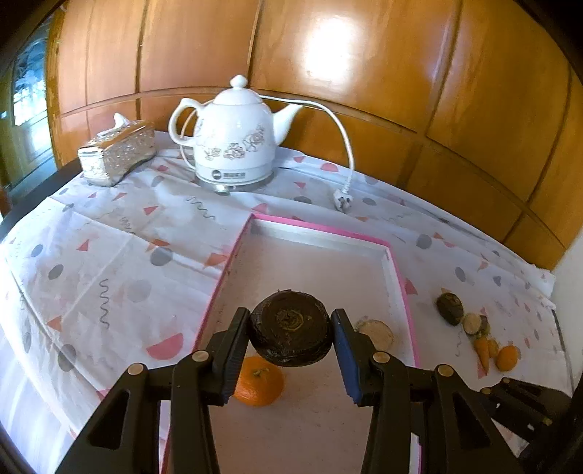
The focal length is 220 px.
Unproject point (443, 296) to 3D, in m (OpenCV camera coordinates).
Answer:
(0.210, 0.058, 0.248)

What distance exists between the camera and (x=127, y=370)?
6.0 centimetres

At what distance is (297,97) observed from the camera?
38.4cm

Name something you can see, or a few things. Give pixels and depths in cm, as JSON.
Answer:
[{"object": "pink-rimmed tray", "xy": [407, 322], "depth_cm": 19.3}, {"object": "orange", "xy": [258, 381], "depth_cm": 13.0}, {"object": "pale-topped stump", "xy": [377, 332], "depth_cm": 18.0}]

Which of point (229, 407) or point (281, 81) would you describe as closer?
point (229, 407)

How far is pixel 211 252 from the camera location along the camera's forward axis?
255 millimetres

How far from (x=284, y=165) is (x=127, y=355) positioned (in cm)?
42.8

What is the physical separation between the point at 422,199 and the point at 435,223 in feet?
0.231

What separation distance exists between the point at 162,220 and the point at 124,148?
0.779 feet

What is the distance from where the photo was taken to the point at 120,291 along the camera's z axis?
19.3 cm

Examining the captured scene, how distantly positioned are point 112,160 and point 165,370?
45.4cm

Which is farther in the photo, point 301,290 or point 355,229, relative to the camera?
point 355,229

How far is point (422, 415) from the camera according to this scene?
56mm

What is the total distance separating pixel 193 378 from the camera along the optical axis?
6.4cm

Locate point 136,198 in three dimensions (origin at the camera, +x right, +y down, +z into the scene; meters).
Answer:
(-0.266, -0.096, 0.315)

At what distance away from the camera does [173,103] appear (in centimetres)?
43.5

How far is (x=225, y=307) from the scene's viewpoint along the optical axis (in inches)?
8.02
